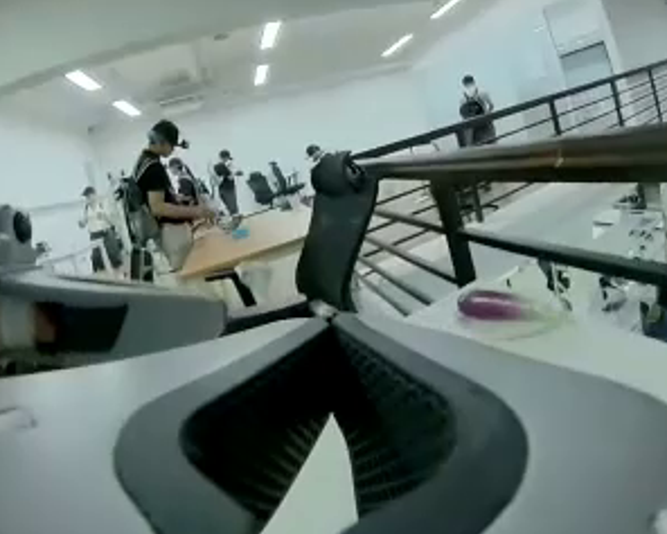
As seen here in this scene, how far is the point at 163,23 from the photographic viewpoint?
1764 mm

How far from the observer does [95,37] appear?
166.3cm

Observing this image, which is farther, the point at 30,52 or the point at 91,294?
the point at 30,52

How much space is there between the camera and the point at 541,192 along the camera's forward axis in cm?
315.7

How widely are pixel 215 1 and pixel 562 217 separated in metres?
3.640

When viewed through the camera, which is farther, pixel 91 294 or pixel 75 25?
pixel 75 25

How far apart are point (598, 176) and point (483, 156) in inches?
10.97

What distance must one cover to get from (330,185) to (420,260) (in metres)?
0.474

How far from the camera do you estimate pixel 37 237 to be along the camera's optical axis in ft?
13.774

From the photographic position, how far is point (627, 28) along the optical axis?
128.41 inches

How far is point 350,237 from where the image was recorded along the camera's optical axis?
4.141 feet

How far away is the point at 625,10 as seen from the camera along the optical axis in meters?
3.157

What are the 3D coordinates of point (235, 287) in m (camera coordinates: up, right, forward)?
(-0.102, -0.439, 1.554)

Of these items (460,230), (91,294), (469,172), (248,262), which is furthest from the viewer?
(248,262)

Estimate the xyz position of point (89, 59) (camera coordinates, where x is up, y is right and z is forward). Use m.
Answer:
(1.287, -1.724, 1.738)

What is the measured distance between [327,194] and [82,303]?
55.33 inches

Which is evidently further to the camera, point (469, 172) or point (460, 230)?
point (460, 230)

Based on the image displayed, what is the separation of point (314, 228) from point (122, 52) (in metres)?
1.886

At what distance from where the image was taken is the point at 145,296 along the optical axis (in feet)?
0.469

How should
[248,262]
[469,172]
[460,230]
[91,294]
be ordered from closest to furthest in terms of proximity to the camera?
[91,294]
[469,172]
[460,230]
[248,262]

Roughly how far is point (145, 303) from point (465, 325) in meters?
0.531

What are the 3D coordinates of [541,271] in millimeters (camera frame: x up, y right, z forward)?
(-194, 2756, 4244)

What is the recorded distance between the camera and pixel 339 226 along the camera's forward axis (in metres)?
1.354
